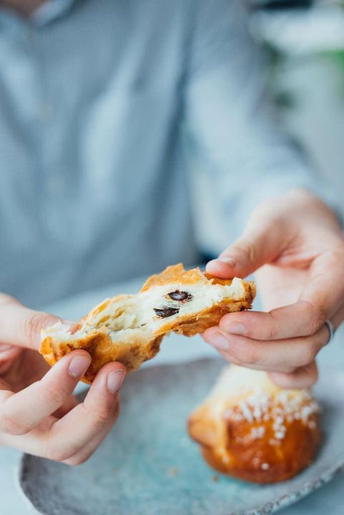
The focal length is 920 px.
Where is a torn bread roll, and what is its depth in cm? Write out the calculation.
Position in the image: (147, 319)
Opposite edges: (44, 355), (252, 282)
Apparent size = √((252 - 44)² + (355 - 282)²) = 220 px
Actual size ≈ 12.0 cm
Distance from the camera = focal length · actual size / apparent size = 920 · 12.0 / 220 = 50.2 cm
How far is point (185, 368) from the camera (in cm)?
64.4
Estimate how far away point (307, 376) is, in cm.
55.9
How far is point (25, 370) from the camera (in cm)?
57.5
